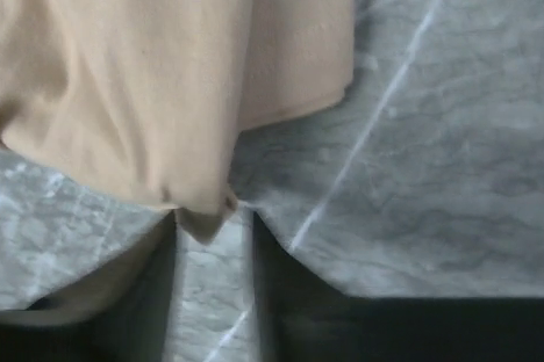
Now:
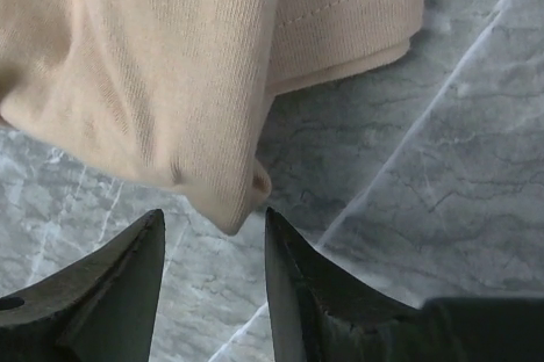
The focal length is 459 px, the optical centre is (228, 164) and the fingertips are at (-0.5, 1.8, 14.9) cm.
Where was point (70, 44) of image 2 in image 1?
[67, 84]
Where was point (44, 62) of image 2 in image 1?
[45, 97]
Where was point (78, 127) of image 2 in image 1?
[78, 154]
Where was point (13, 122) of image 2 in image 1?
[15, 149]
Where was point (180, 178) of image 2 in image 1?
[169, 198]
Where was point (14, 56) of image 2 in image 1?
[19, 91]
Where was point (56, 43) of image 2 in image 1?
[55, 82]
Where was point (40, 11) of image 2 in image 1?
[41, 54]
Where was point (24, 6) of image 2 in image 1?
[29, 49]
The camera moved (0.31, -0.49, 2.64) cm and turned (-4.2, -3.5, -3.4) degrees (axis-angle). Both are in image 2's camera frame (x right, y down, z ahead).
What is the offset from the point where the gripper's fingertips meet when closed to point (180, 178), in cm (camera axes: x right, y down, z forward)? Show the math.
Match in image 1: (169, 198)
Lens distortion: small, but the shift is too small to rely on once the turn is undone
Estimated depth: about 11.9 cm
Right of the camera = (x - centre x) * depth / focal length = (180 - 228) * 11.9 / 459 = -1.2 cm
Down from the camera = (y - centre y) * depth / focal length = (178 - 164) * 11.9 / 459 = 0.4 cm
From the fingertips = (right, down, depth) - fingertips = (-1.2, 0.4, 11.9) - (-0.5, 1.8, 14.9) = (-0.7, -1.4, -3.0) cm
Would closing now pinch that exact spot? no
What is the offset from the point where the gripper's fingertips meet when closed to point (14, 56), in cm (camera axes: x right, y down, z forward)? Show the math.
Match in image 1: (19, 91)
Lens distortion: small
With the camera's turn undone = (19, 91) rotated by (4.2, 3.5, 3.4) degrees = (55, 47)
Parallax in x = 55 - 14 = 41 px
Pixels from centre = 55 - 228 = -173 px
Depth = (focal length * move right - pixels from centre * move ahead) / parallax = (459 * 0.31 - (-173) * 2.64) / 41 = (142.29 - (-456.72)) / 41 = 599.01 / 41 = 14.6 cm
Right of the camera = (x - centre x) * depth / focal length = (14 - 228) * 14.6 / 459 = -6.8 cm
Down from the camera = (y - centre y) * depth / focal length = (56 - 164) * 14.6 / 459 = -3.4 cm
From the fingertips = (right, down, depth) - fingertips = (-6.8, -3.4, 14.6) - (-0.5, 1.8, 14.9) = (-6.3, -5.2, -0.3) cm
Would closing now pinch that exact spot? no
